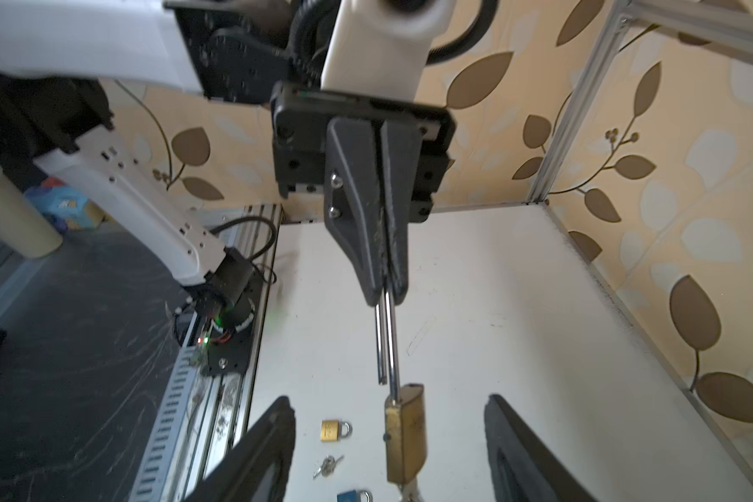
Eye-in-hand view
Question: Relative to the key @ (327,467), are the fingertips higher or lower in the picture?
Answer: The fingertips are higher in the picture.

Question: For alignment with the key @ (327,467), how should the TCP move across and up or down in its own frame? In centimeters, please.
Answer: Move the gripper 8.6cm left and 34.5cm down.

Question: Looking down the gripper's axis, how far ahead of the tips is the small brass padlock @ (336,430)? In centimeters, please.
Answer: Roughly 20.2cm.

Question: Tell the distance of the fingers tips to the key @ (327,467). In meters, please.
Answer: roughly 0.392m

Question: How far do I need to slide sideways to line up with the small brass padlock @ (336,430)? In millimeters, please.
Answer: Estimate: 77mm left.

